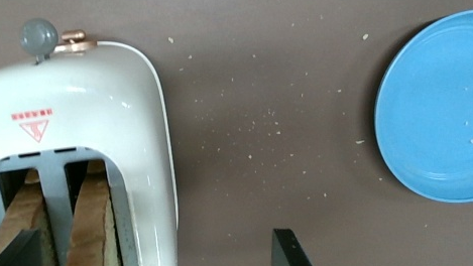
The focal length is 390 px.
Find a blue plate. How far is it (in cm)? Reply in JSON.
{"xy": [438, 115], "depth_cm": 40.5}
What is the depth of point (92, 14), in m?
0.376
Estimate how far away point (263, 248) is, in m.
0.430
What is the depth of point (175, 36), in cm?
38.4
